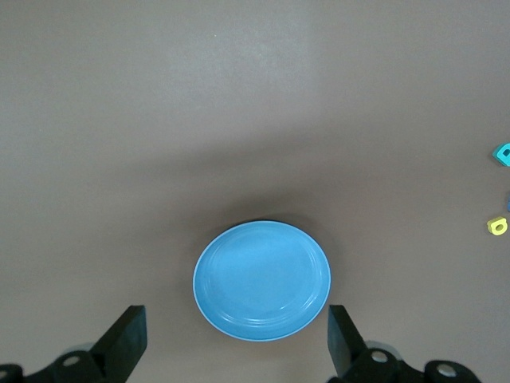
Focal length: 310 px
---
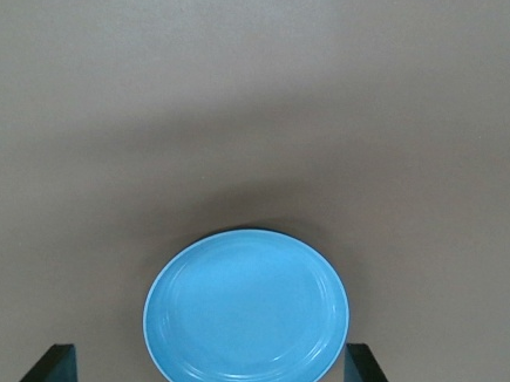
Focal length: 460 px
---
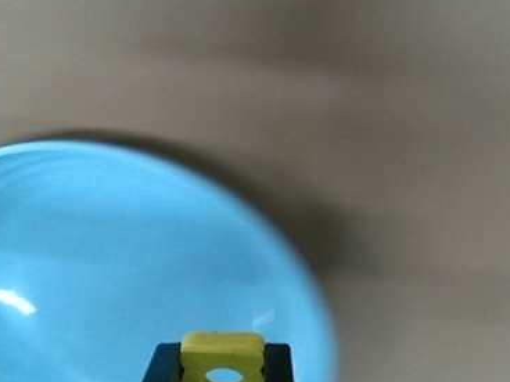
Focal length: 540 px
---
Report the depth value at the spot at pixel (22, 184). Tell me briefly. About 22.7 cm.
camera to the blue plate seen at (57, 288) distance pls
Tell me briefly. Maybe 25.5 cm.
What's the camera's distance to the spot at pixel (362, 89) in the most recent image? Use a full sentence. The spot at pixel (362, 89) in the most recent image sits about 19.4 cm away.
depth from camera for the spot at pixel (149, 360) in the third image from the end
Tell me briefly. That's 49.9 cm.
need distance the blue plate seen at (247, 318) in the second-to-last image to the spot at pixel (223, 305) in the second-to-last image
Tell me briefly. Looks like 2.8 cm.
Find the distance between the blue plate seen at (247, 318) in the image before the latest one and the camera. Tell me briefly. I'd estimate 45.9 cm.
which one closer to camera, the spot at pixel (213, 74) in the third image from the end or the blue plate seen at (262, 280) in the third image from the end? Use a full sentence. The spot at pixel (213, 74) in the third image from the end is nearer.
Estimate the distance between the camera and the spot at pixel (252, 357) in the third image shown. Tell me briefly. Estimated at 14.9 cm.
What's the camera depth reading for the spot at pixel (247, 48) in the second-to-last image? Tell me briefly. Maybe 38.4 cm.
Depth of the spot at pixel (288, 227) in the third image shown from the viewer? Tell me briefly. That's 22.6 cm.
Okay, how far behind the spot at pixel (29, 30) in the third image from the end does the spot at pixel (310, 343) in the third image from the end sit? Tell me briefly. About 15.5 cm.
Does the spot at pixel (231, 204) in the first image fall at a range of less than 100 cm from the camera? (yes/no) Yes
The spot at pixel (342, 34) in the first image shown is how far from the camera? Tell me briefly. It's 37.5 cm away.
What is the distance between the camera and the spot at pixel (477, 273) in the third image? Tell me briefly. 22.5 cm, roughly.
